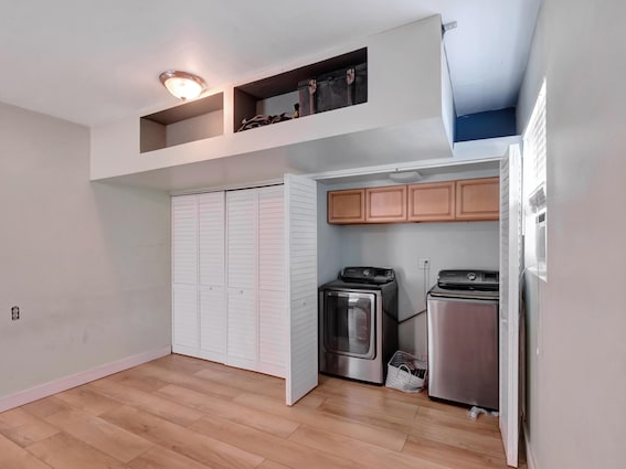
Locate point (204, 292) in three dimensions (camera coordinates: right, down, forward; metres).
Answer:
(-1.30, 0.71, 3.79)

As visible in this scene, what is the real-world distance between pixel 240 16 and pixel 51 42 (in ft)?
3.85

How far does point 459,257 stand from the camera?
10.3 ft

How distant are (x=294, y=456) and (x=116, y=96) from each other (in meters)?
3.00

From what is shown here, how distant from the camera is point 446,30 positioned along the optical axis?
1708 millimetres

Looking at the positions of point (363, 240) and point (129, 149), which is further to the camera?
point (363, 240)

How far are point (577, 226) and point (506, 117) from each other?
223 centimetres

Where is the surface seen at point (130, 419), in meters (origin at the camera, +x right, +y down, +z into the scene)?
(-1.45, 1.48, 2.53)

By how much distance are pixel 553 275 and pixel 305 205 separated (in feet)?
6.63

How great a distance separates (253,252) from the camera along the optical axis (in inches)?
136

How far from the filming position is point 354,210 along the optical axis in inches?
130

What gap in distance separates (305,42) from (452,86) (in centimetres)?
123

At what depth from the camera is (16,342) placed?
2803 mm

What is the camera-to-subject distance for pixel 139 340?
372 cm

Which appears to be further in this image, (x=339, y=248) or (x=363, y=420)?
(x=339, y=248)

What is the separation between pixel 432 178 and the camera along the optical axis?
3084 mm

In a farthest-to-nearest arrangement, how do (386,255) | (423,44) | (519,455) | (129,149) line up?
(386,255), (129,149), (519,455), (423,44)

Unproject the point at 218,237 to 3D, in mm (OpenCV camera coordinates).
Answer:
(-1108, 38, 3675)

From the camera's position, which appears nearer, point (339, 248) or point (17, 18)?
point (17, 18)

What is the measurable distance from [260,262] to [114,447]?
1863 mm

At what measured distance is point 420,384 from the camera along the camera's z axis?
2832 mm

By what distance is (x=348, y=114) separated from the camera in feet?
6.04

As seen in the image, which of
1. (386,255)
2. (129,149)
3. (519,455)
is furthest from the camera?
(386,255)
